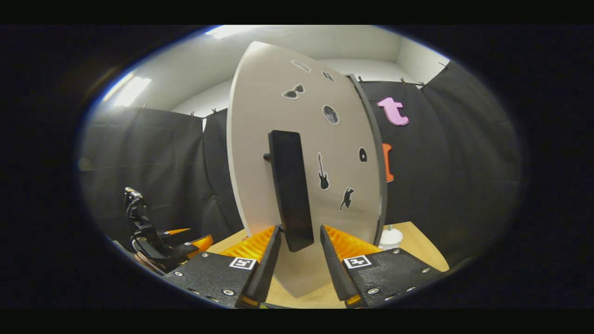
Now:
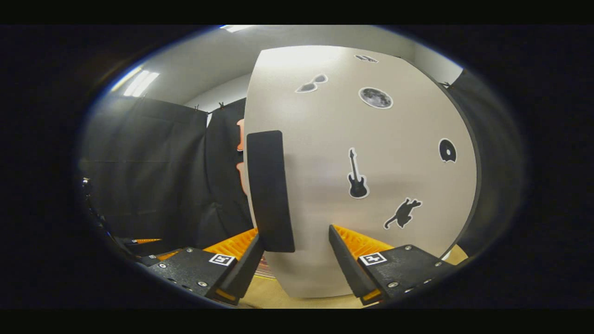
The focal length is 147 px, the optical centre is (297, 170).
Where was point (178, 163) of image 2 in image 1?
[181, 164]
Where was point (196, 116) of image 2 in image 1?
[193, 121]
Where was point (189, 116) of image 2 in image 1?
[187, 122]
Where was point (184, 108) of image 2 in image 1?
[179, 115]
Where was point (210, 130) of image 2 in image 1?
[207, 134]
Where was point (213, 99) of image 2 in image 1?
[206, 99]
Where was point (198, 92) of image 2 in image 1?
[191, 92]
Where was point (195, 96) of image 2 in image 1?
[188, 96]
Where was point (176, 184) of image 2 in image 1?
[179, 183]
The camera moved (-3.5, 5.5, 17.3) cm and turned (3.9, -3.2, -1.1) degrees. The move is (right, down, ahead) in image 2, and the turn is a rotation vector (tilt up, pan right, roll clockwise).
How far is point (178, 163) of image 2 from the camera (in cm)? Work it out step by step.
Same point in image 1: (181, 164)
Lens distortion: too large to triangulate
Depth ≈ 84.8 cm
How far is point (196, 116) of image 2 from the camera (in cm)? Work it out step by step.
Same point in image 1: (193, 121)
Lens distortion: too large to triangulate
Depth ≈ 104.5 cm
